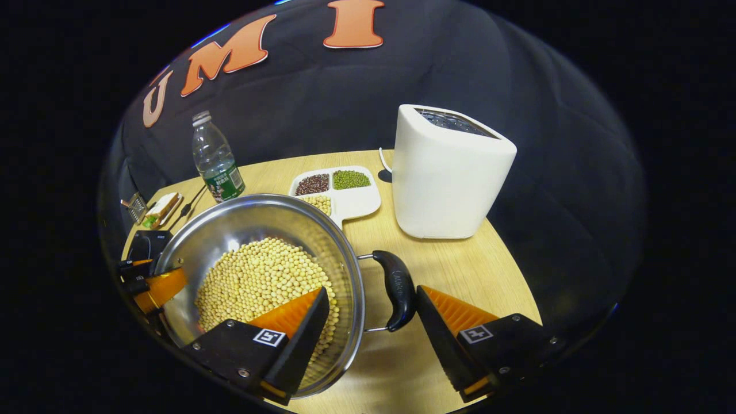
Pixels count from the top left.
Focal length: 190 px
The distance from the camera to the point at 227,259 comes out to 19.3cm.
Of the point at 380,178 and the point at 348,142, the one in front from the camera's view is the point at 380,178.
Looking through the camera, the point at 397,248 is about 22.9cm away.
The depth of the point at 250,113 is 38.7cm.
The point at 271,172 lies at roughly 41.7cm from the camera.
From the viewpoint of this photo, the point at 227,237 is 20.4cm away.
